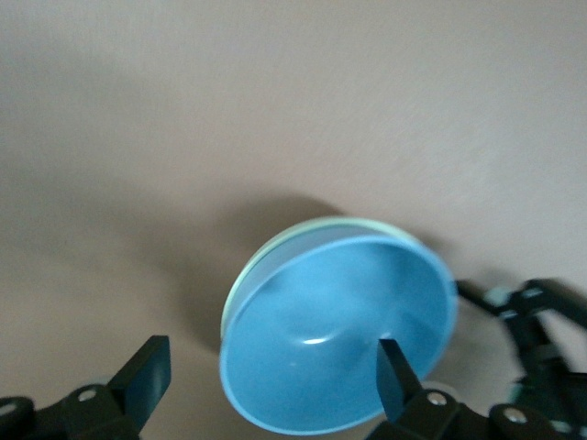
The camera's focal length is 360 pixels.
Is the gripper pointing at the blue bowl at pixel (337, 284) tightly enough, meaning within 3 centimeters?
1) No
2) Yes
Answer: 1
